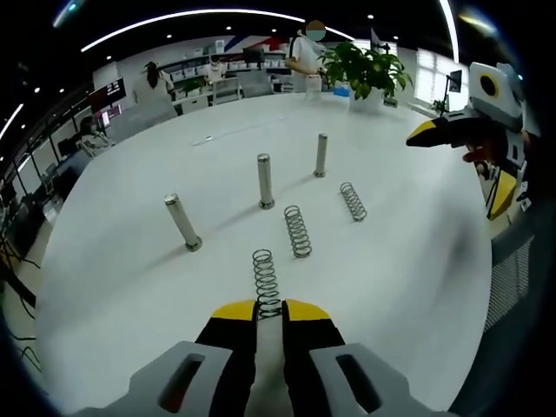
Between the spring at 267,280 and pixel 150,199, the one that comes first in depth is the spring at 267,280.
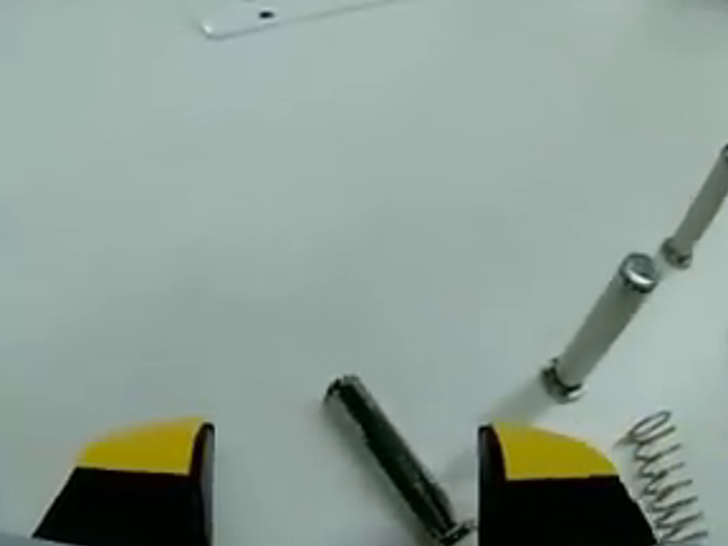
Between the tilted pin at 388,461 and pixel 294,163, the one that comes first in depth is the tilted pin at 388,461.
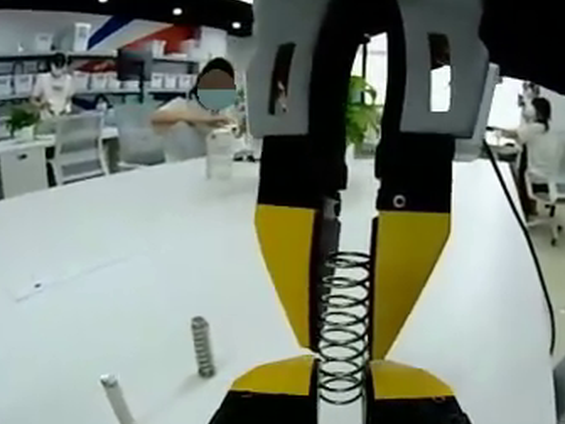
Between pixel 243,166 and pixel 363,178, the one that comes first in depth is pixel 363,178.
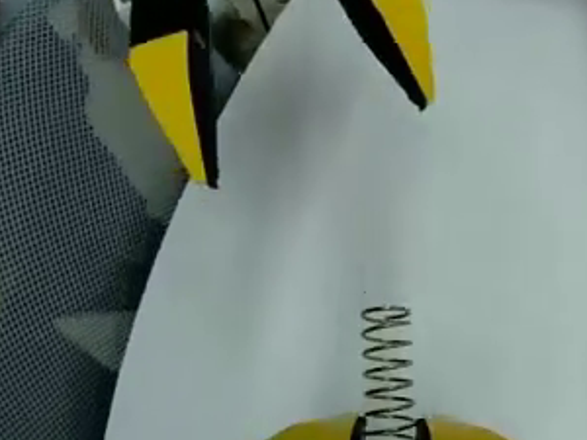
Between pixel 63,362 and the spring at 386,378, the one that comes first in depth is the spring at 386,378.
